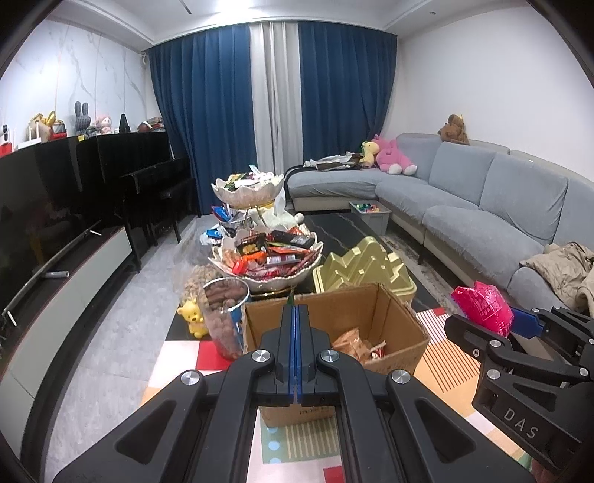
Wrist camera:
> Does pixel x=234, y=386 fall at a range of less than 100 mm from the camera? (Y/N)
Y
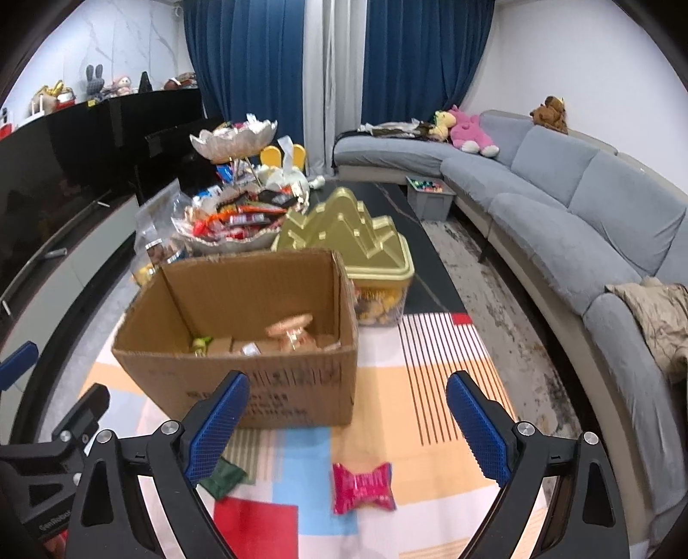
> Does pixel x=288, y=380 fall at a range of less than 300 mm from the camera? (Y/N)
Y
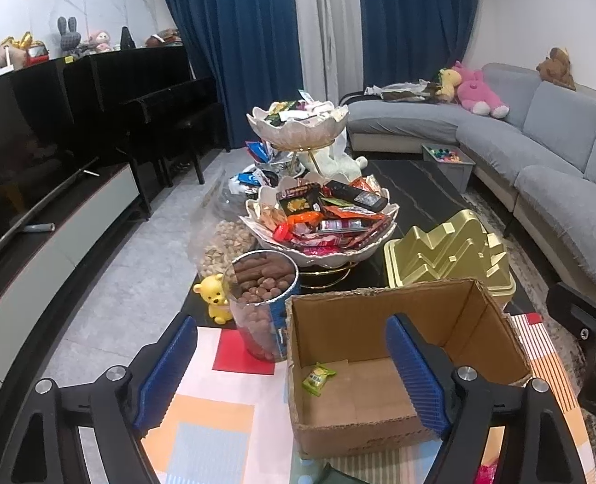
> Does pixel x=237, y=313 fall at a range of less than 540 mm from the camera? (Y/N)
Y
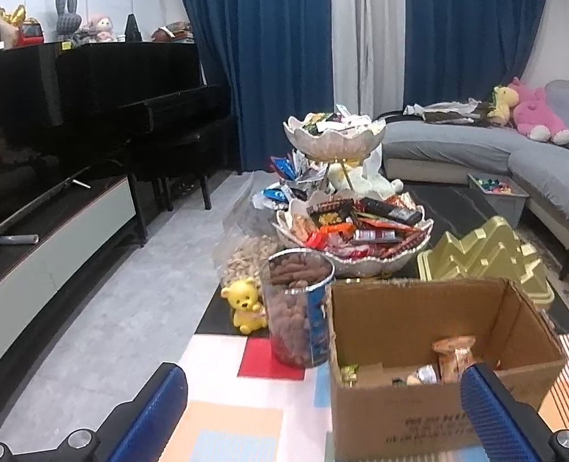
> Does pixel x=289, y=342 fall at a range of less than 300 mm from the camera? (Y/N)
N
